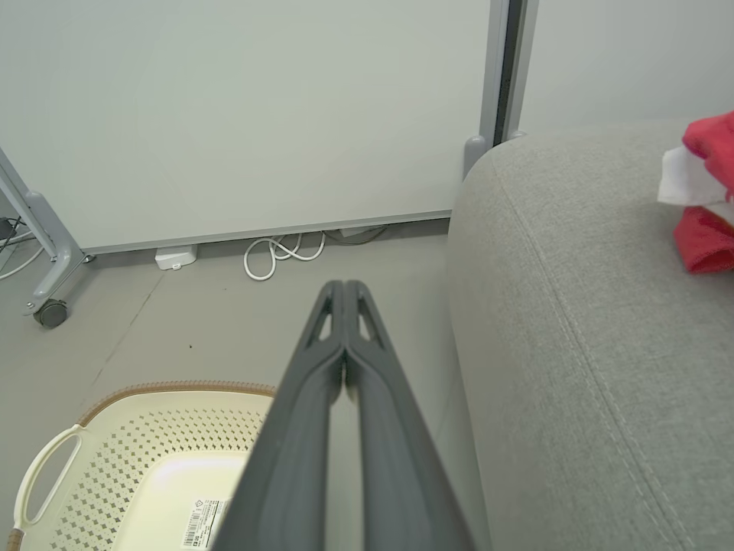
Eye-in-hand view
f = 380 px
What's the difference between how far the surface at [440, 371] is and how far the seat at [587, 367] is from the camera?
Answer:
With the seat at [587, 367] set to zero depth, the surface at [440, 371] sits at 39.6 cm.
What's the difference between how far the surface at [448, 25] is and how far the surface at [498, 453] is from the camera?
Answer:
With the surface at [498, 453] set to zero depth, the surface at [448, 25] sits at 29.4 cm.
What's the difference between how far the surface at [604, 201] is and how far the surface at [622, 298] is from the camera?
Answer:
With the surface at [622, 298] set to zero depth, the surface at [604, 201] sits at 7.2 cm.
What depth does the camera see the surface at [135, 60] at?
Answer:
The depth of the surface at [135, 60] is 60.9 cm.
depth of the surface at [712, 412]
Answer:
The camera sees the surface at [712, 412] at a depth of 18.5 cm.
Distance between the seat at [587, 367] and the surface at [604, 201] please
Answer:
The estimated distance from the surface at [604, 201] to the seat at [587, 367] is 16.2 cm.
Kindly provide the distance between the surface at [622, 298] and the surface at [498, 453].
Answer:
The surface at [622, 298] and the surface at [498, 453] sit about 15.8 cm from each other.
